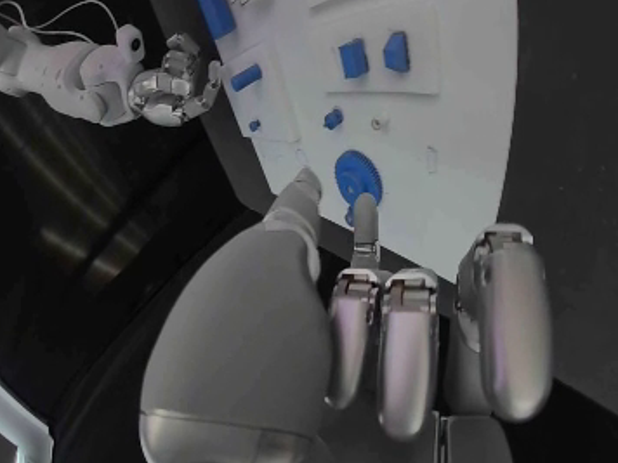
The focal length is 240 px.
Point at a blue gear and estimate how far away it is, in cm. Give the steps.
Pixel: (358, 172)
Edges: (335, 177), (381, 177)
Span in pixels = 381 - 335 = 46 px
Actual span ≈ 4.8 cm
Depth = focal length · actual span / span in pixels = 240 · 4.8 / 46 = 25.0 cm
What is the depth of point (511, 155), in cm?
12.4
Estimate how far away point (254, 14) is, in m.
0.214
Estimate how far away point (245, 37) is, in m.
0.245
